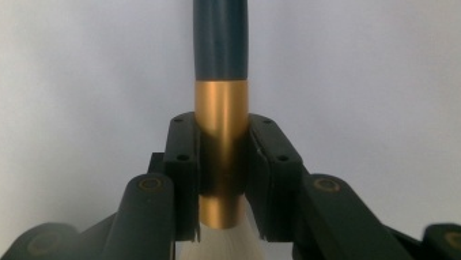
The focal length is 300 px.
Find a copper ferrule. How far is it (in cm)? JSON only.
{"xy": [220, 95], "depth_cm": 8.0}
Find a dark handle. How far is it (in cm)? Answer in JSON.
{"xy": [220, 27], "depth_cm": 7.9}
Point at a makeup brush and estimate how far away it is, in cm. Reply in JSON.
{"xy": [219, 2], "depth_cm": 7.9}
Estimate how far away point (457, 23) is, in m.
0.125
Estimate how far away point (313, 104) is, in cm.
13.1
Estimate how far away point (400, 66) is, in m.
0.128
